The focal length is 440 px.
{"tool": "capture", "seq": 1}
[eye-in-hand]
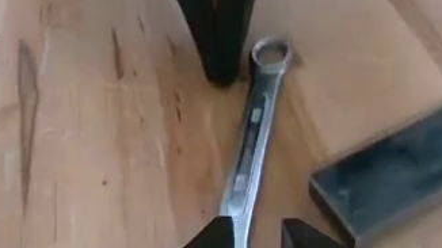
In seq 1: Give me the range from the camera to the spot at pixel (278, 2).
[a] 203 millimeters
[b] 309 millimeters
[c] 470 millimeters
a

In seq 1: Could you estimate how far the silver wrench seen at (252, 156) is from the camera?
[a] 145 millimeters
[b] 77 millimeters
a

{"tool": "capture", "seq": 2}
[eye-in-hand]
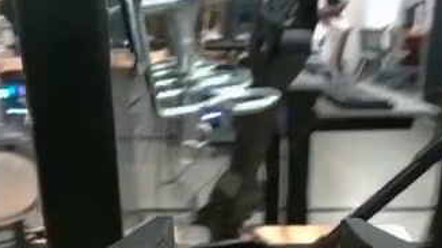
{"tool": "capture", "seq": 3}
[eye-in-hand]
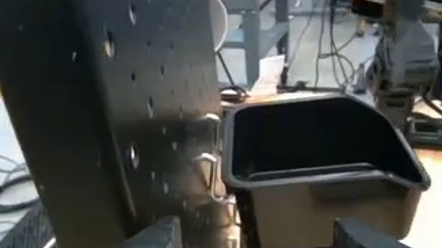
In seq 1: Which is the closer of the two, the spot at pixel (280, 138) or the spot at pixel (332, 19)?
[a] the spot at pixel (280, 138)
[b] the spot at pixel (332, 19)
a

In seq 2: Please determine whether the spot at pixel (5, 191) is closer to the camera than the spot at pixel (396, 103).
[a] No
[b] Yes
b

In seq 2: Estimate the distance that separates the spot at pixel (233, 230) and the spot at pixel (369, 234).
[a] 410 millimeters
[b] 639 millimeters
b

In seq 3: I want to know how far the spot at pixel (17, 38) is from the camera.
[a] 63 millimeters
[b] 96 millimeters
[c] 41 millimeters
b

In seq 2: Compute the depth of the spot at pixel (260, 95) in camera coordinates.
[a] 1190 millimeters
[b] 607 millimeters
b

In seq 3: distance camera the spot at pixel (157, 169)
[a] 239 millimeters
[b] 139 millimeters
b

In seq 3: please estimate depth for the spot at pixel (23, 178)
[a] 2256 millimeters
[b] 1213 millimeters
a

